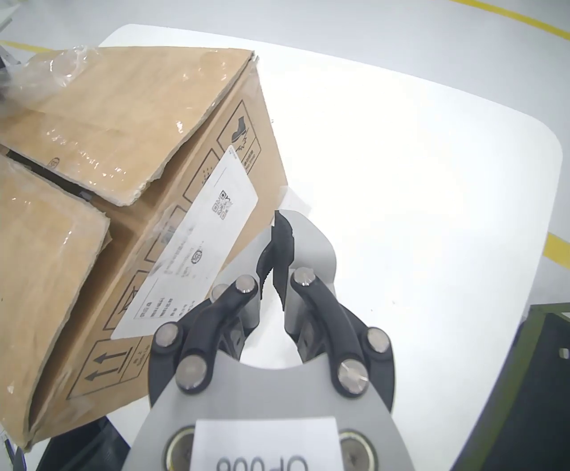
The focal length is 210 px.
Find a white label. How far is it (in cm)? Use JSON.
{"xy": [179, 282], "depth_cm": 14.1}
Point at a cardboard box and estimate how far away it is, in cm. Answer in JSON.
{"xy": [159, 115], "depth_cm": 12.1}
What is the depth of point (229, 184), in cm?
15.5
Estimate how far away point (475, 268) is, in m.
0.203
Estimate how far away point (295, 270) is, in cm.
8.1
